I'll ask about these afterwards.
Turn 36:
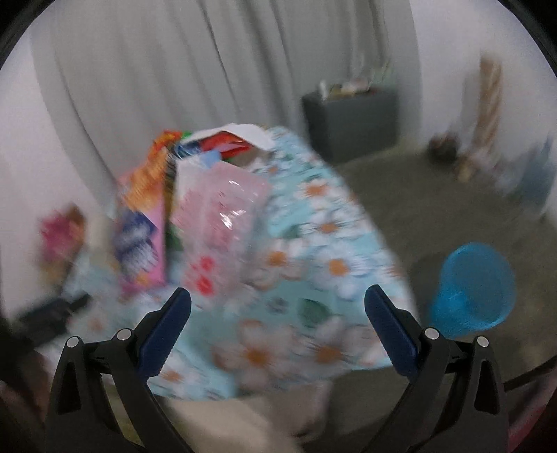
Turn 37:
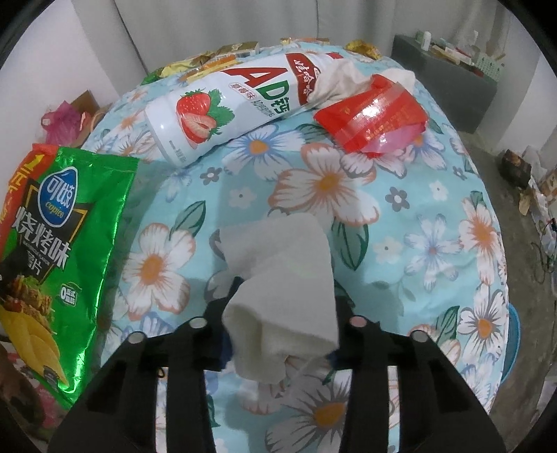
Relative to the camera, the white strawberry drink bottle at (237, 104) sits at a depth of 13.6 cm.
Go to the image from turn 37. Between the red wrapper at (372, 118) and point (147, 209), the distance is 18.4 cm.
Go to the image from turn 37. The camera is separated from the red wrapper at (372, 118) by 12.8 cm.
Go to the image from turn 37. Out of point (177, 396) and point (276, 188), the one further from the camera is point (276, 188).
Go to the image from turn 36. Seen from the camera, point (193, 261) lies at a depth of 19.3 cm.
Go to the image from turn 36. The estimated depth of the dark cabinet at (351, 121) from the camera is 105.6 cm.
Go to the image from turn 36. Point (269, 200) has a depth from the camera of 30.6 cm.
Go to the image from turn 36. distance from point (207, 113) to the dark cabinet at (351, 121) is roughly 81.9 cm
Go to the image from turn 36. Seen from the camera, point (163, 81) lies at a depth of 83.6 cm.
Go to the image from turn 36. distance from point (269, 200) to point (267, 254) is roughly 9.8 cm
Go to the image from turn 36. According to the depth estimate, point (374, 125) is 110.8 cm from the camera.
